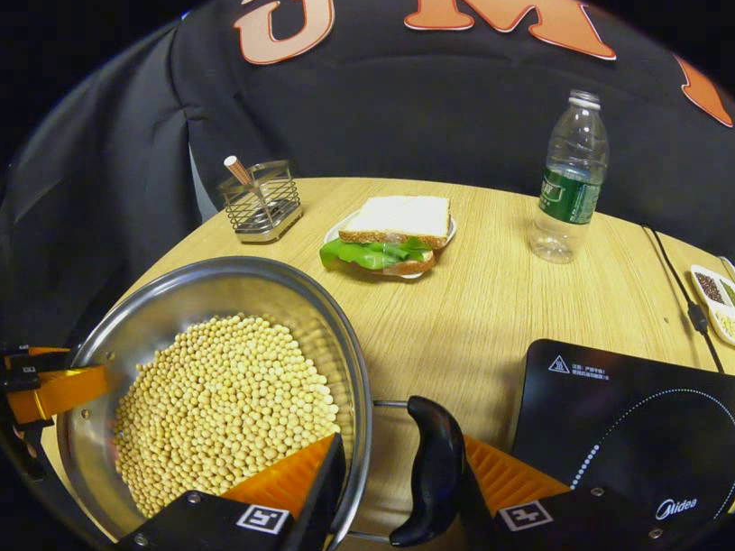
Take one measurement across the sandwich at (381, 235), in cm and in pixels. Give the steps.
True size ≈ 10.4 cm
Edge pixels: (338, 235), (449, 235)
Size in the image = 449 - 338 = 111 px
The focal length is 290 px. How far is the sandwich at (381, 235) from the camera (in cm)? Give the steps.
Distance = focal length · true size / size in the image = 290 · 10.4 / 111 = 27.2 cm
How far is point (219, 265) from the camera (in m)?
0.181
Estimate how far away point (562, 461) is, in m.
0.105
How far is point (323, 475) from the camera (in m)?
0.094
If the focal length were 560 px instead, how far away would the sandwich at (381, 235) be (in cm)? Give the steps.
Distance = focal length · true size / size in the image = 560 · 10.4 / 111 = 52.5 cm
